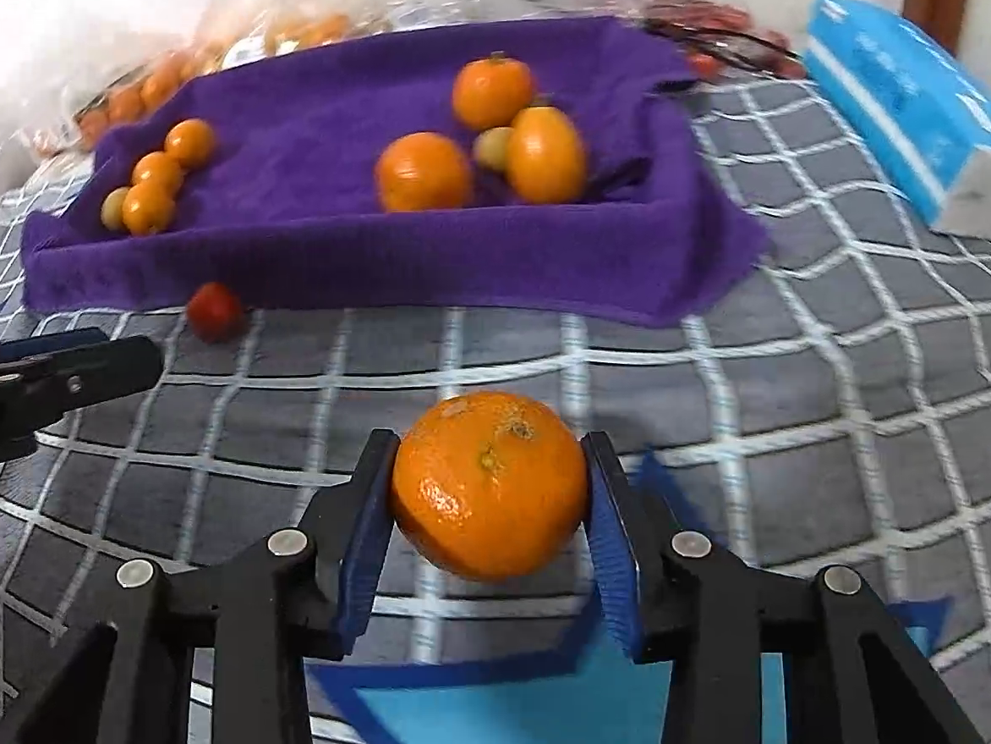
**Question:** Can you tell me whether the orange located at column 490, row 476 or the small red fruit located at column 214, row 307 is smaller in real life?
[a] the orange
[b] the small red fruit
**Answer:** b

**Question:** Toward which side of the frame must the small red fruit located at column 214, row 307 be moved to get to the orange located at column 490, row 476? Select left or right.
[a] right
[b] left
**Answer:** a

**Question:** In the image, should the orange located at column 490, row 476 move up or down to reach the purple towel located at column 284, row 250?
[a] down
[b] up
**Answer:** b

